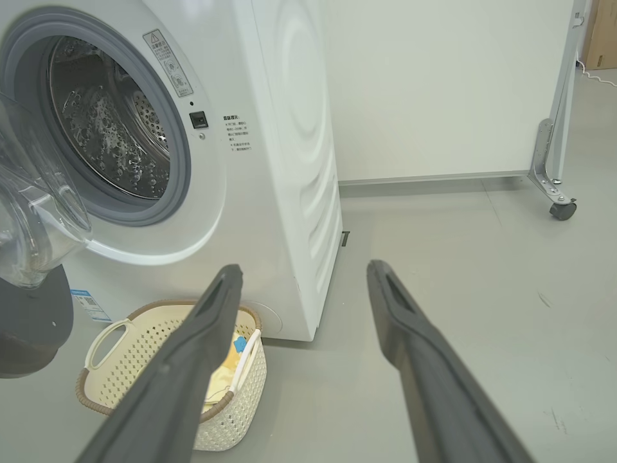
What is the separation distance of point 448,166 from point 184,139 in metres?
0.880

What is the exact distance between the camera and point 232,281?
0.098 meters

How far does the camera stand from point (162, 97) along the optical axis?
1.393 ft

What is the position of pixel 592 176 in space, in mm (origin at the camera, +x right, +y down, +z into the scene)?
(945, -183, 1054)

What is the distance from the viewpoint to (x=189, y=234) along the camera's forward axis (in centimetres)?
56.4

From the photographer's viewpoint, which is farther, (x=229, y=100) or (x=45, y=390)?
(x=45, y=390)

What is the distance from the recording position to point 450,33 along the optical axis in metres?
0.854

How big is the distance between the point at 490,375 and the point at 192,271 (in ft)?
1.856

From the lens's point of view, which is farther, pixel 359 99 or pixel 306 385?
pixel 359 99

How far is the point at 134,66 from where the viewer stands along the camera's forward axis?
15.89 inches

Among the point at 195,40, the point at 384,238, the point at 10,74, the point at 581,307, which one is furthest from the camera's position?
the point at 384,238

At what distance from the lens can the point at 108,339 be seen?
1.959ft

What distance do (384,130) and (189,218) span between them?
2.360 feet

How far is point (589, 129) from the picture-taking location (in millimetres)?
1375

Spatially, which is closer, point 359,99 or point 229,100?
point 229,100

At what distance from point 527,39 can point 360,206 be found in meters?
0.653

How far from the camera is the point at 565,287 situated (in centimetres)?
69.7

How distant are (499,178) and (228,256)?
103.5 centimetres

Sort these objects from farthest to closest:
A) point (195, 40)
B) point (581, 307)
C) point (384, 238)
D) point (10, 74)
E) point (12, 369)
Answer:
point (384, 238), point (581, 307), point (10, 74), point (195, 40), point (12, 369)

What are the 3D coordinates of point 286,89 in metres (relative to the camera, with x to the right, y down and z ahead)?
(-0.033, -0.213, 0.478)

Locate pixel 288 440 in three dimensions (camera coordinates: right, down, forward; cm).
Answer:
(-3.3, 34.1, 52.1)

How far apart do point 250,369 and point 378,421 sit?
0.228 m

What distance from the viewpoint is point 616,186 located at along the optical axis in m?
0.984
